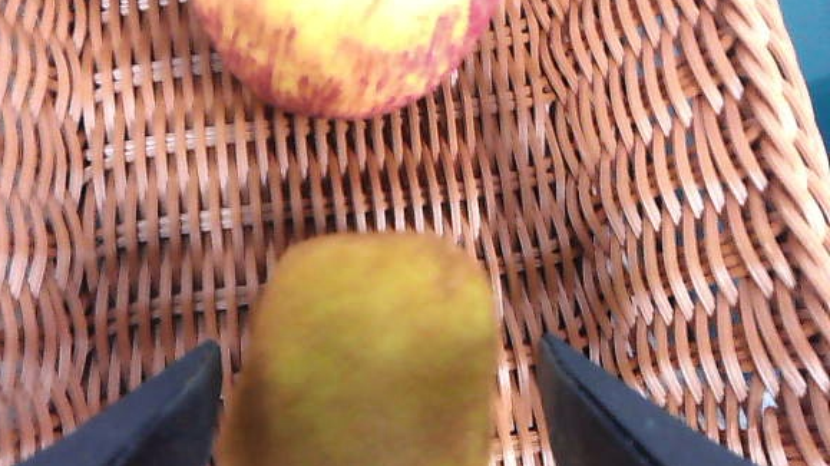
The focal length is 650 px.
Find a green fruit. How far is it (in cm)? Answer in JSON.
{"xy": [357, 428], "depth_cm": 11.7}
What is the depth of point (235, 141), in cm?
17.7
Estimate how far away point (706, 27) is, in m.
0.146
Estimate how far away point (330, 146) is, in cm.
18.1
